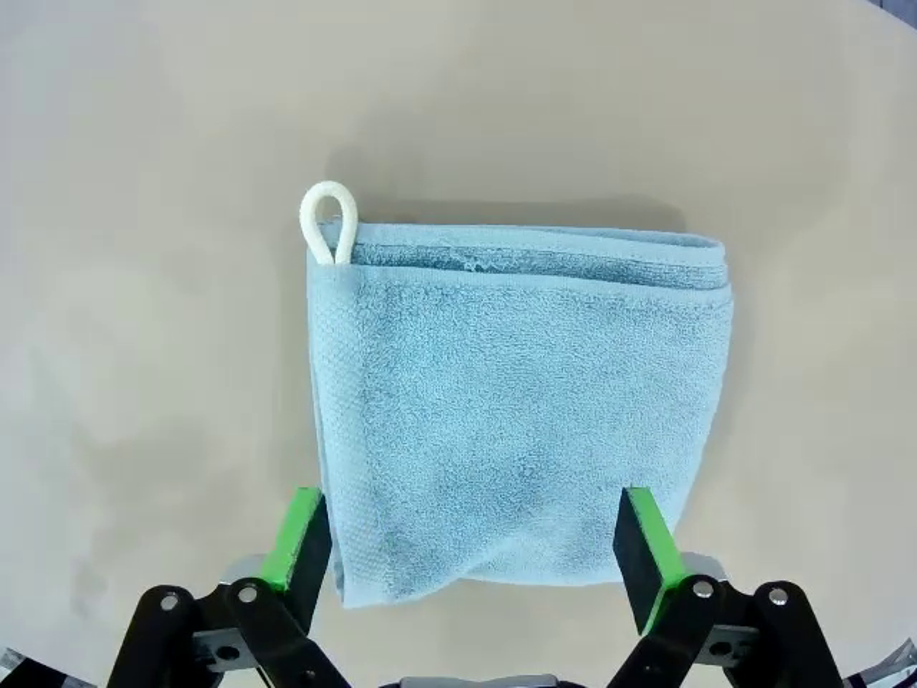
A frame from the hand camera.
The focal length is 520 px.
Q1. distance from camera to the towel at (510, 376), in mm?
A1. 212 millimeters

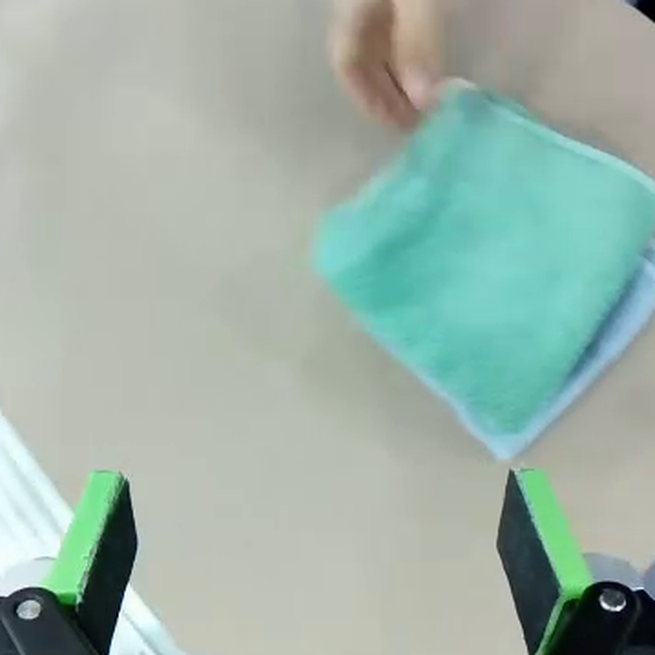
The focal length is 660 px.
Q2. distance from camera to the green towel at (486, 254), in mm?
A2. 395 millimeters

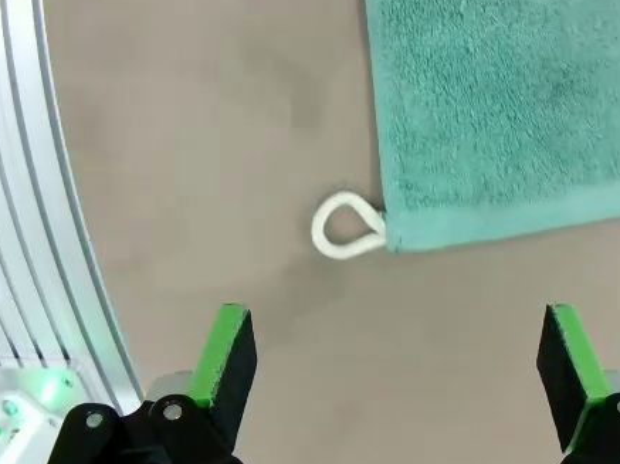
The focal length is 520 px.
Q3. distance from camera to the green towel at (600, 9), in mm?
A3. 190 millimeters

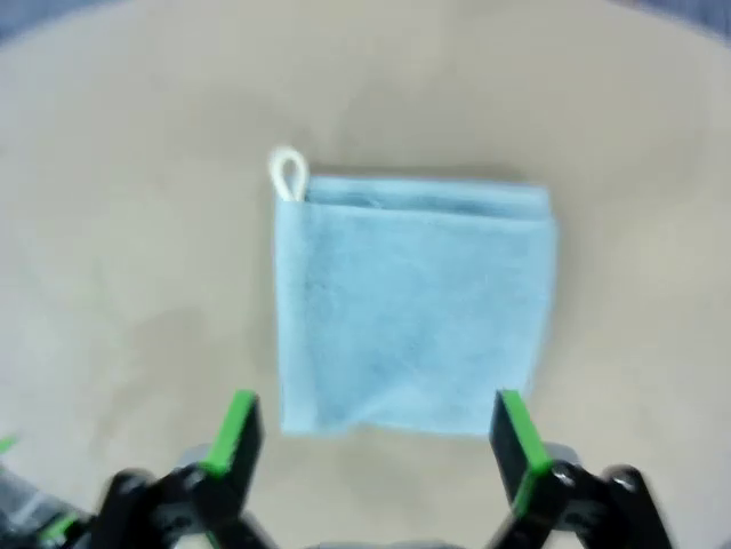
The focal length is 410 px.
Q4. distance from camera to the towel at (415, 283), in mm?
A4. 273 millimeters

